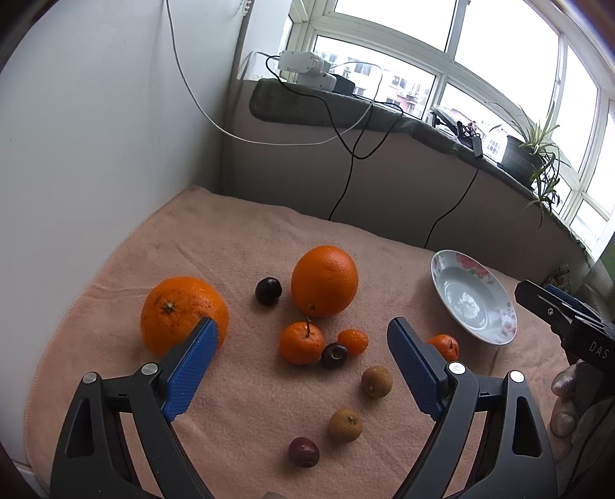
Prompt: Tell which is farther away: the surface at (x=405, y=83) or the surface at (x=152, y=347). Answer in a sentence.
Response: Out of the surface at (x=405, y=83) and the surface at (x=152, y=347), the one further from the camera is the surface at (x=405, y=83).

Prompt: In this picture, how far from the camera is the surface at (x=478, y=112)? Answer in a sentence.
Response: Looking through the camera, the surface at (x=478, y=112) is about 85.8cm away.

Prompt: The surface at (x=275, y=61) and the surface at (x=233, y=117): distance? Answer in a sentence.
Response: The surface at (x=233, y=117) lies at a distance from the surface at (x=275, y=61) of about 19.0cm.

Prompt: The surface at (x=258, y=383) or the surface at (x=275, y=61), which one's closer? Answer in a sentence.
Response: Of the two, the surface at (x=275, y=61) and the surface at (x=258, y=383), the one nearest the camera is the surface at (x=258, y=383).

Prompt: What distance separates the surface at (x=233, y=117) from the camera? Tell me briefly.
Response: The surface at (x=233, y=117) sits 40.8cm from the camera.

Prompt: From where this photo was taken, how far away is the surface at (x=290, y=194)? Answer in a sentence.
Response: In this image, the depth of the surface at (x=290, y=194) is roughly 49.5cm.

